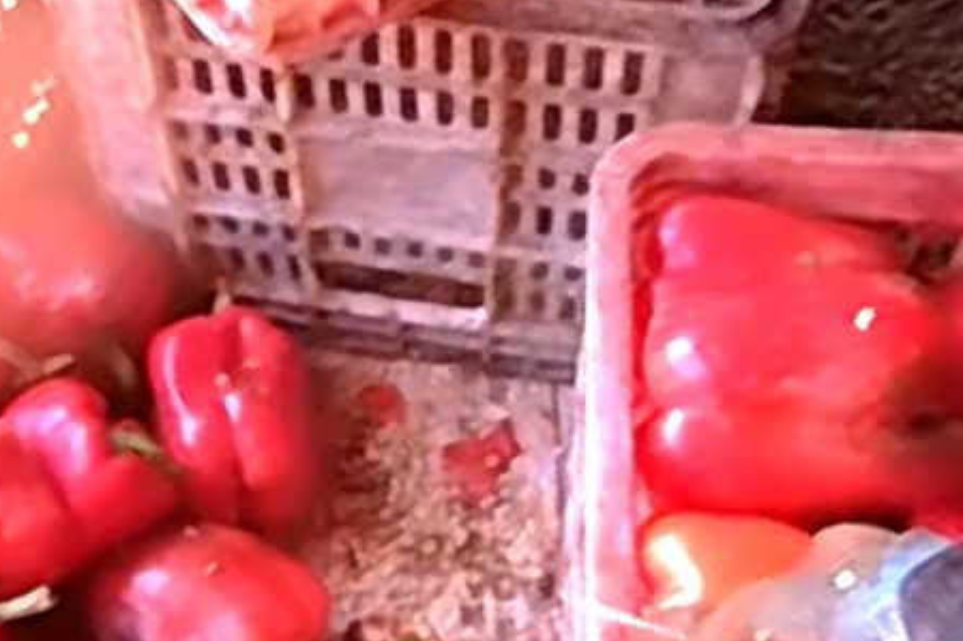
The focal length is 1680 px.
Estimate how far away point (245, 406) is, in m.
0.829
